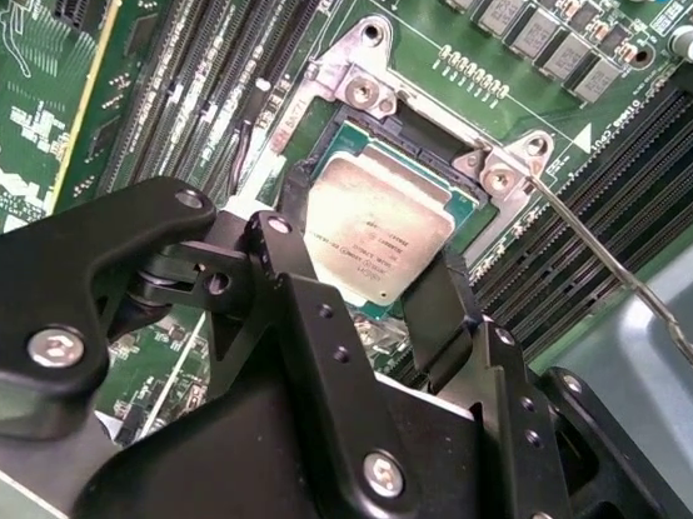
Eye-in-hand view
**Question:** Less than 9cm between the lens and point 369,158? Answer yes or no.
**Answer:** No.

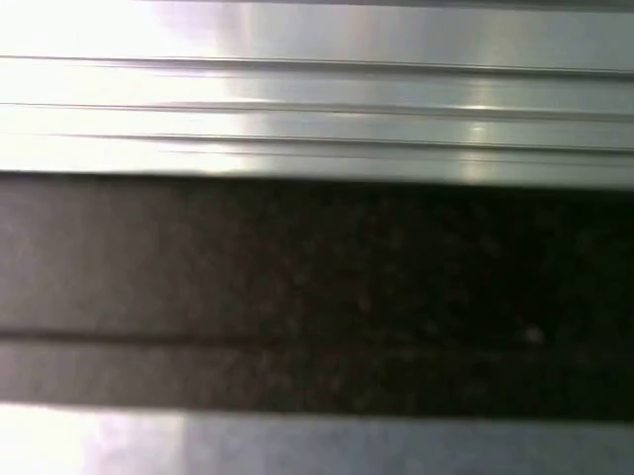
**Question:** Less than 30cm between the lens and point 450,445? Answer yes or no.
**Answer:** Yes.

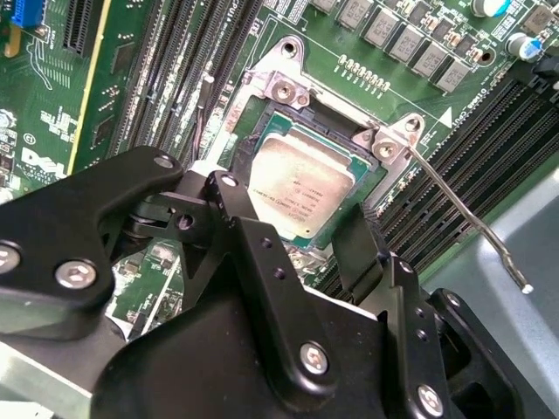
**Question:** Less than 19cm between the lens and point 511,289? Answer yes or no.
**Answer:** Yes.

